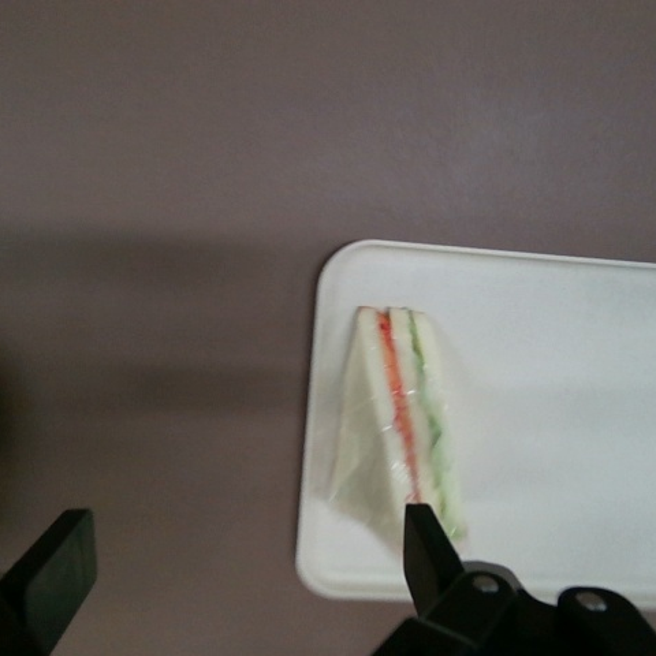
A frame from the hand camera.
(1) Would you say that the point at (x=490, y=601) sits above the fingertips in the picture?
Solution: no
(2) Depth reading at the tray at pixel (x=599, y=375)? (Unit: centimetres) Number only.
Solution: 36.9
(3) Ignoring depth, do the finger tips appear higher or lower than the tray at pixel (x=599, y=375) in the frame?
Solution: lower
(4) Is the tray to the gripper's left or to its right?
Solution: right
